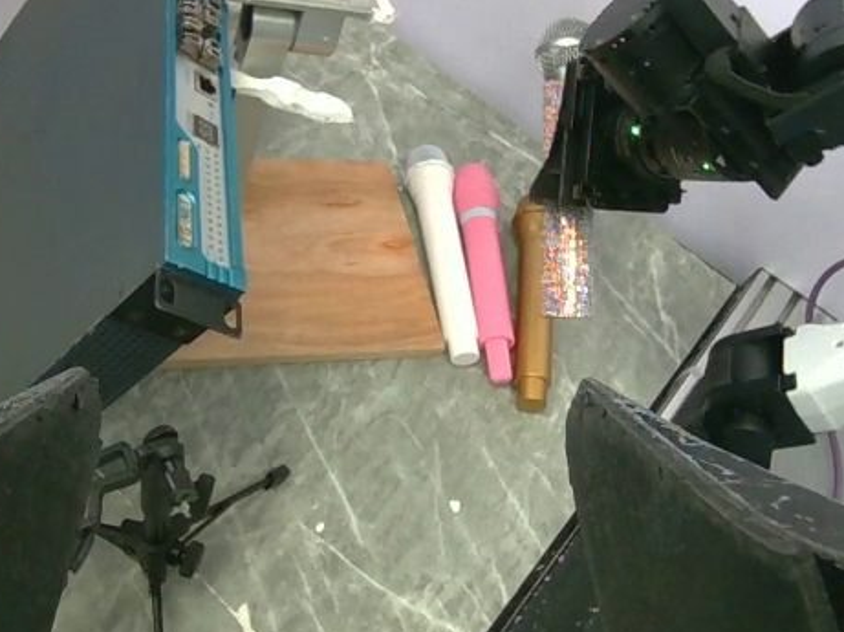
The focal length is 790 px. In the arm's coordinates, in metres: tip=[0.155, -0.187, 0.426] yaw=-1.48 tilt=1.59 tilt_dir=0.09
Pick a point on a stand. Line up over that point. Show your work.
Stand: pixel (154, 539)
Spot straight below the gripper: below the image
Gap right in the image ≈ -0.038 m
Gap up in the image ≈ 0.101 m
Image right, in the arm's axes = (cos(yaw), sin(yaw)) = (cos(-1.48), sin(-1.48)) = (0.091, -0.996)
Image up, in the arm's axes = (-sin(yaw), cos(yaw)) = (0.996, 0.091)
Move = gap right × image right + gap up × image up = -0.038 × (0.091, -0.996) + 0.101 × (0.996, 0.091) = (0.097, 0.047) m
New position = tip + move = (0.155, -0.187) + (0.097, 0.047) = (0.252, -0.140) m
Distance to move = √(0.097² + 0.047²) = 0.108 m
Lined up before moving (within 0.02 m)? 0.108 ≥ 0.02, so no
